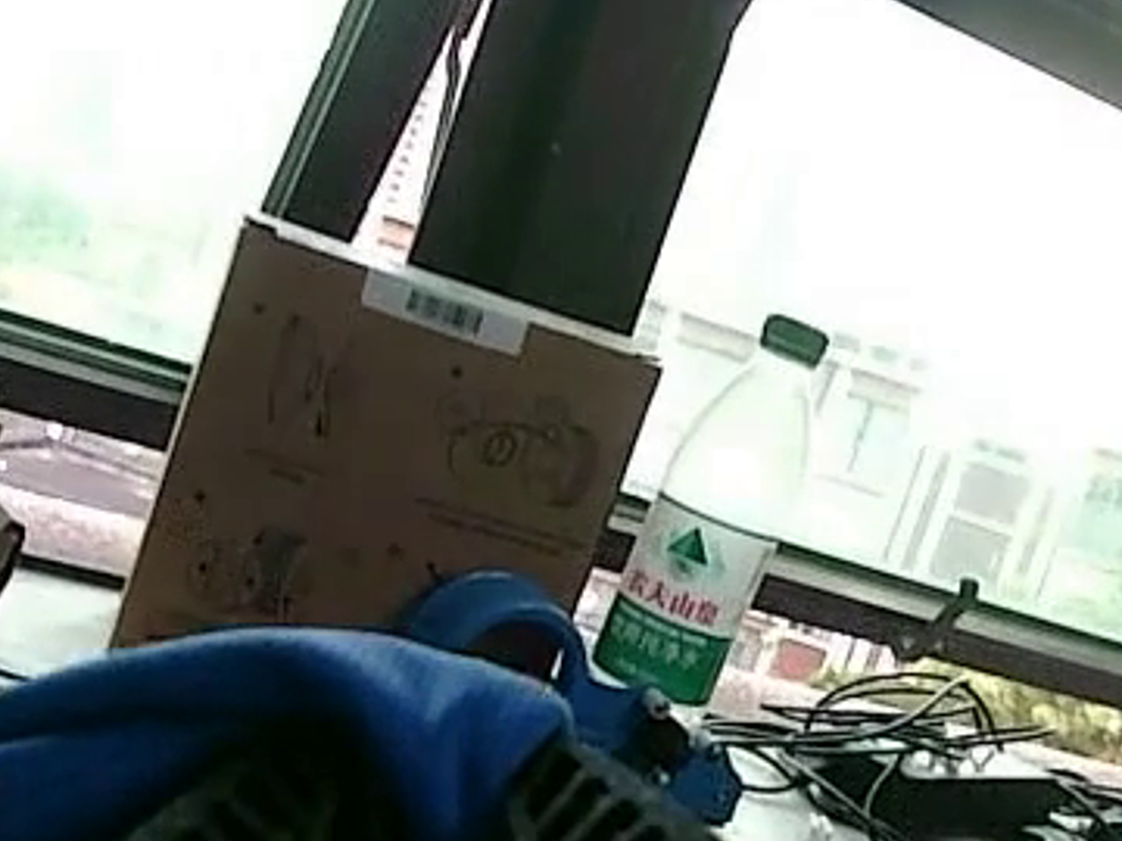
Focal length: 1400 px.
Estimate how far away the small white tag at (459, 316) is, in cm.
53.8
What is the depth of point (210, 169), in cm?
76.8
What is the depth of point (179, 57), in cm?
75.1
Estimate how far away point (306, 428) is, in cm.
52.8
